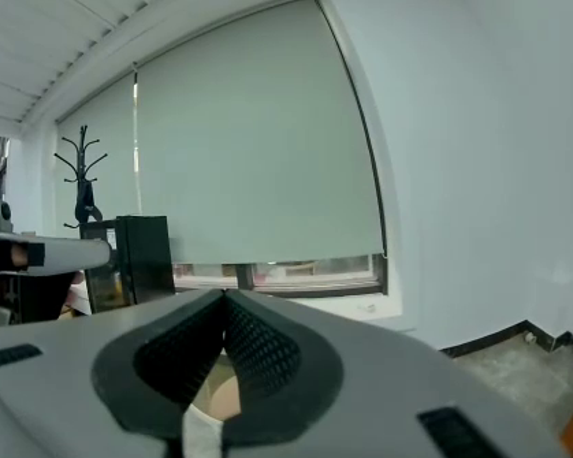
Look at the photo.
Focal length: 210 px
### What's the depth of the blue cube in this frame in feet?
Not in frame

### At what distance from the camera does the coat rack appear in feet?
3.0 feet

